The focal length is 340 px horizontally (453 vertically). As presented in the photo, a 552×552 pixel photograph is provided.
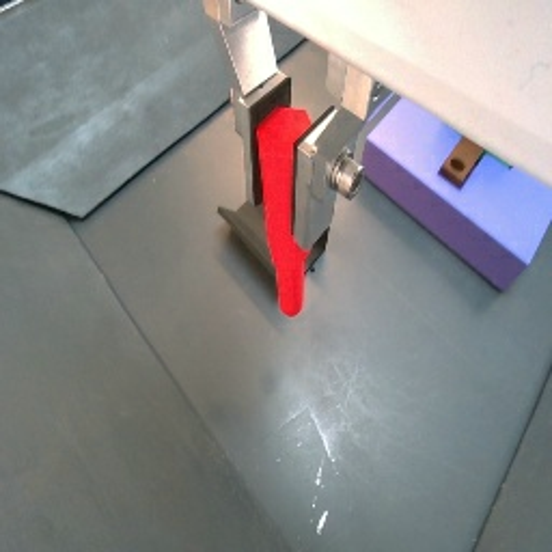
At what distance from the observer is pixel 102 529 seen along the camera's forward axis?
0.786 ft

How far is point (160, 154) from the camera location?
20.60 inches

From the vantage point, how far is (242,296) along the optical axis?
430mm

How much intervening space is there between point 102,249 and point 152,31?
26.3 cm

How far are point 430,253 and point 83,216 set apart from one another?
48.3cm

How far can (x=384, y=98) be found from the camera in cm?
57.8

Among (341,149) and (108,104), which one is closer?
(341,149)

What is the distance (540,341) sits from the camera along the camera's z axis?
0.406 m

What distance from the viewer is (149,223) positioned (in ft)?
1.560

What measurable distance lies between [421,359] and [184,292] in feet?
0.975

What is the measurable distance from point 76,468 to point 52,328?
0.122m

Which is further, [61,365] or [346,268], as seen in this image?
[346,268]

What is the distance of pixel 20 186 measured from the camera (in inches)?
17.05

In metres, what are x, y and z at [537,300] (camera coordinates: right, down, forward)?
(0.345, 0.024, 0.429)

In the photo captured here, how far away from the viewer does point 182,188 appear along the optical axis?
0.500 meters

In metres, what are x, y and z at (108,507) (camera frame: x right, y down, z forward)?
(-0.122, 0.132, 0.252)

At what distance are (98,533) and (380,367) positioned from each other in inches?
11.88

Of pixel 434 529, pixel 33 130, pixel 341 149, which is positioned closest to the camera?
pixel 341 149

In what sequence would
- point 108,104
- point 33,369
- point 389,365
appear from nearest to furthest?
point 33,369, point 389,365, point 108,104

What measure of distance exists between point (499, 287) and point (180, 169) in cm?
46.4

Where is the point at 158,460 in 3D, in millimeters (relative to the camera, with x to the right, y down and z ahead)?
(-100, 125, 302)

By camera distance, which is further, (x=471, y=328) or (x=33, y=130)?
(x=33, y=130)

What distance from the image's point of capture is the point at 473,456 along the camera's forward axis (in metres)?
0.355
